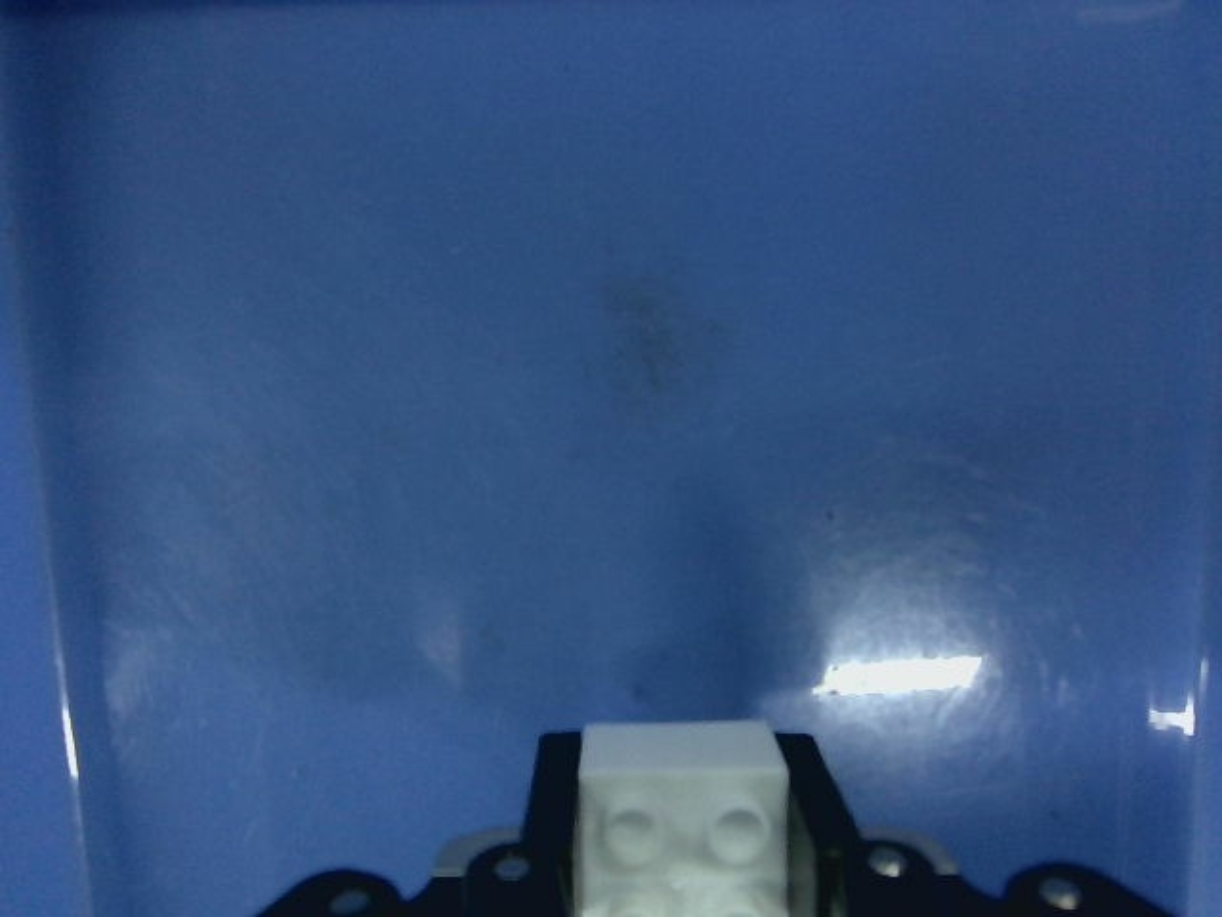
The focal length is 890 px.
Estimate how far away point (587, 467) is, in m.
0.17
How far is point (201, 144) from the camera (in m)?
0.16
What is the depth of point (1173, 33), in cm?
16.0
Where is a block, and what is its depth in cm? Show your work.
Location: (680, 801)
Edge pixels: (579, 818), (785, 818)
Span in pixels = 785 - 579 = 206 px
True span: about 3.1 cm
Distance from the camera = focal length * true span / span in pixels = 890 * 3.1 / 206 = 13.4 cm
